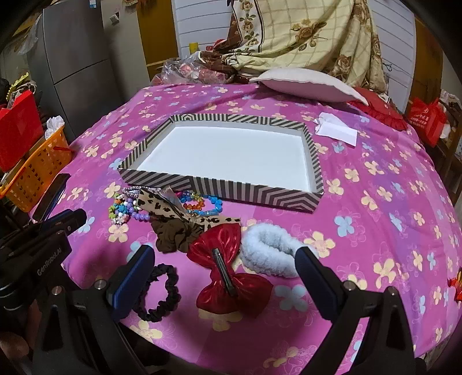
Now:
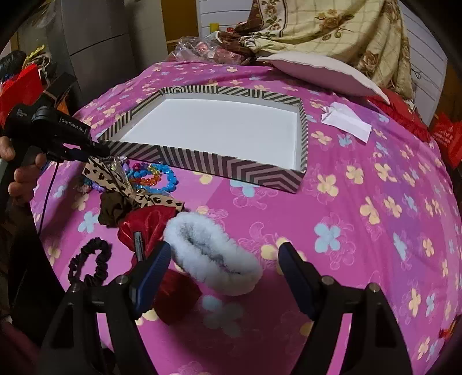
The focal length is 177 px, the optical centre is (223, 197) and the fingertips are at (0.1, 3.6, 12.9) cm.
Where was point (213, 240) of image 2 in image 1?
[284, 240]
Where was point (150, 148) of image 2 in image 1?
[181, 178]
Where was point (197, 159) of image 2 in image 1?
[230, 188]
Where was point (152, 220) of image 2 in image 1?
[224, 237]
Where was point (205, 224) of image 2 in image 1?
[275, 230]
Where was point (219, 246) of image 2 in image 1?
[289, 242]
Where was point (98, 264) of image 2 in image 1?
[169, 288]
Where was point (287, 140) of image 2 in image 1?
[297, 163]
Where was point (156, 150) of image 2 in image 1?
[188, 180]
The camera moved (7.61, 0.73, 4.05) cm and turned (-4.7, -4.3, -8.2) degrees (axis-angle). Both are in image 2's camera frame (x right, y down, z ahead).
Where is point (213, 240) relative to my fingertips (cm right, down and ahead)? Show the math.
Same point in image 1: (284, 240)
Lens distortion: small
Corrected for the turn = (284, 240) rotated by (4.7, 4.3, 8.2) degrees = (292, 235)
Parallax in x = 292 - 213 = 79 px
Pixels from centre = 292 - 223 = 69 px
Depth = (focal length · move right - pixels from centre · move ahead) / parallax = (177 · 7.61 - 69 · 4.05) / 79 = (1346.97 - 279.45) / 79 = 1067.52 / 79 = 13.5 cm
Right of the camera = (x - centre x) · depth / focal length = (213 - 223) · 13.5 / 177 = -0.8 cm
Down from the camera = (y - centre y) · depth / focal length = (240 - 197) · 13.5 / 177 = 3.3 cm
From the fingertips = (right, down, depth) - fingertips = (-0.8, 3.3, 13.5) - (0.1, 3.6, 12.9) = (-0.9, -0.3, 0.6) cm
Would the fingertips close on that exact spot? maybe
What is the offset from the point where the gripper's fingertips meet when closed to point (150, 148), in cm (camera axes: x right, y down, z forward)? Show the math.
Same point in image 1: (181, 178)
Lens distortion: too large to triangulate
Depth ≈ 22.2 cm
Right of the camera ≈ -10.0 cm
Down from the camera ≈ -6.7 cm
From the fingertips = (right, down, depth) - fingertips = (-10.0, -6.7, 22.2) - (0.1, 3.6, 12.9) = (-10.1, -10.3, 9.3) cm
Would the fingertips close on that exact spot? no
